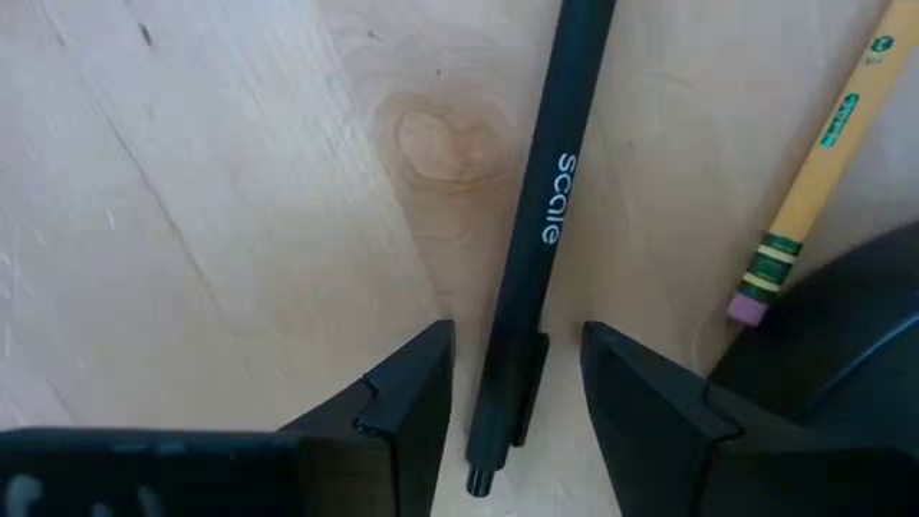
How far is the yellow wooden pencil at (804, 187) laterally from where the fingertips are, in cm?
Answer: For the yellow wooden pencil at (804, 187): 6.0 cm to the right.
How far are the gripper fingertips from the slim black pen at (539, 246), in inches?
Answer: Close to 1.1 in.
